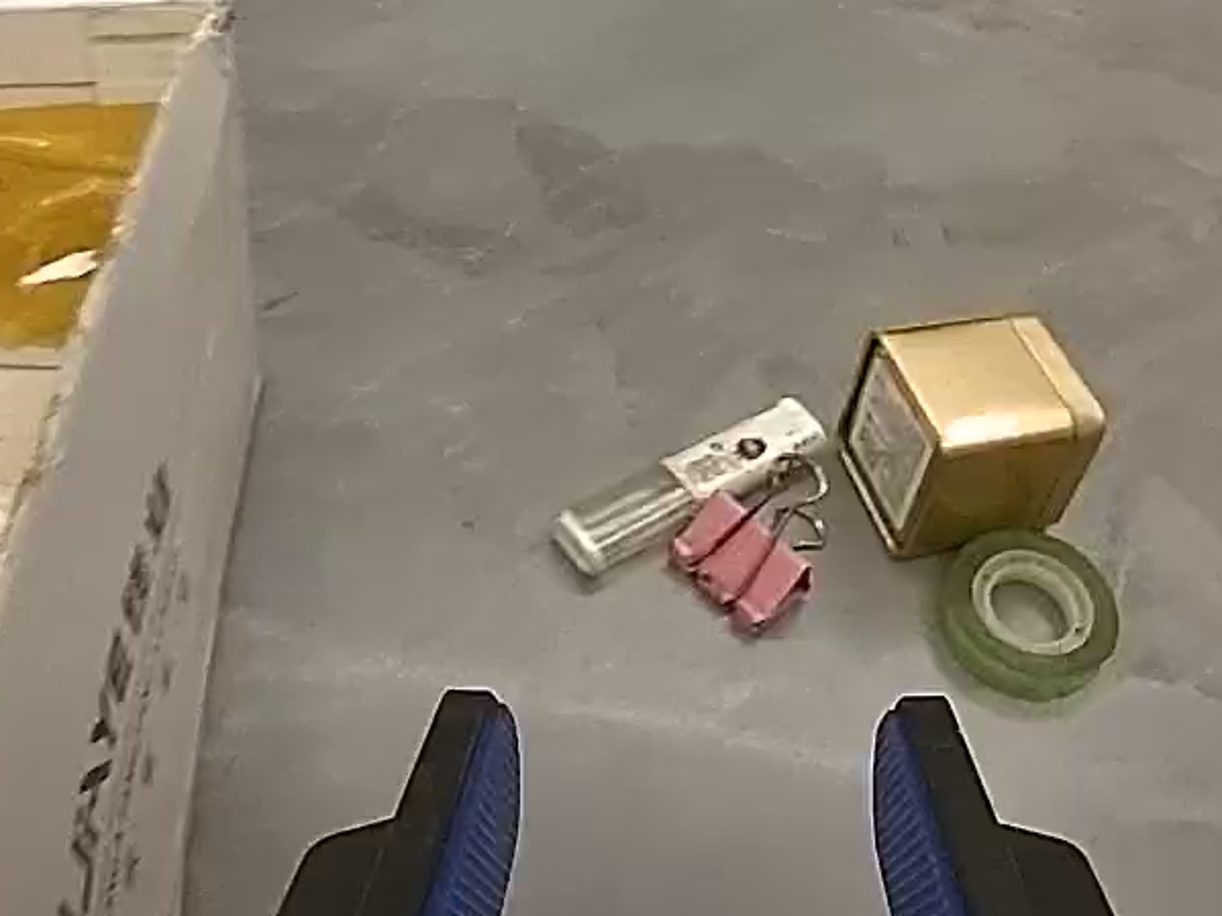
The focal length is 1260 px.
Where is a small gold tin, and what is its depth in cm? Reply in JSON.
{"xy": [970, 425], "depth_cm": 30.7}
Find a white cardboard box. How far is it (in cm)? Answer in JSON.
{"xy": [39, 747], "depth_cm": 15.6}
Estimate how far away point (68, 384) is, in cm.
17.2
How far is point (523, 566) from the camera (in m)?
0.317
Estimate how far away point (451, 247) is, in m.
0.397
